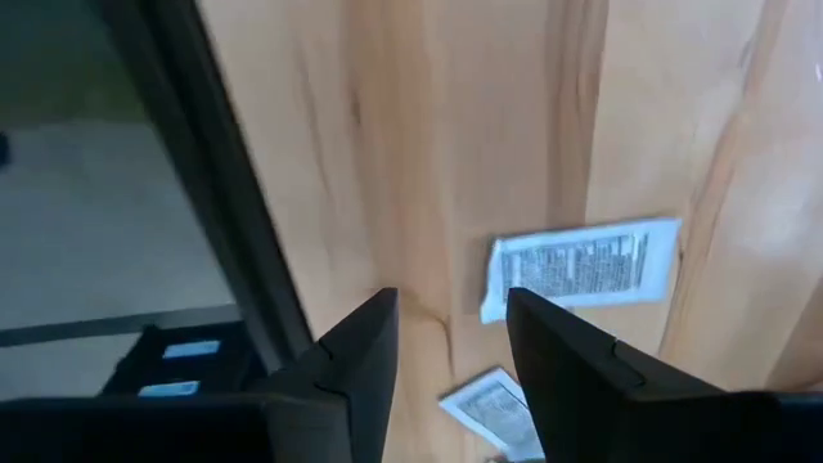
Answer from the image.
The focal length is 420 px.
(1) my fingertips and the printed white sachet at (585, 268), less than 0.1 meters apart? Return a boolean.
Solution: true
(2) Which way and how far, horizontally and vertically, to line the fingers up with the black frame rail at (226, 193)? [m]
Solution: left: 0.065 meters, then up: 0.025 meters
